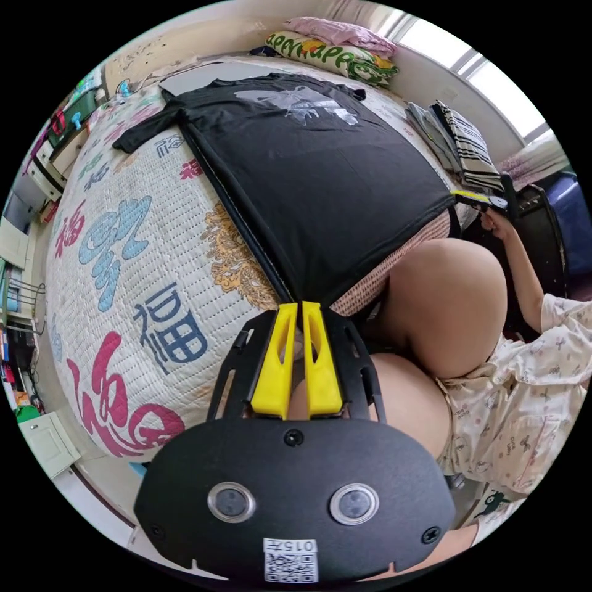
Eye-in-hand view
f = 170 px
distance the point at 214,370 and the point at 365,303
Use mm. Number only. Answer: 239
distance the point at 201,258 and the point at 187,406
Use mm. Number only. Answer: 195
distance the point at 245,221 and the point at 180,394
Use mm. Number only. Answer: 240
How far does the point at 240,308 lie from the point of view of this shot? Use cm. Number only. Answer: 19.6
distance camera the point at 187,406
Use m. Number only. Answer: 0.172
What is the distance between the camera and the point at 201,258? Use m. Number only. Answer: 0.199
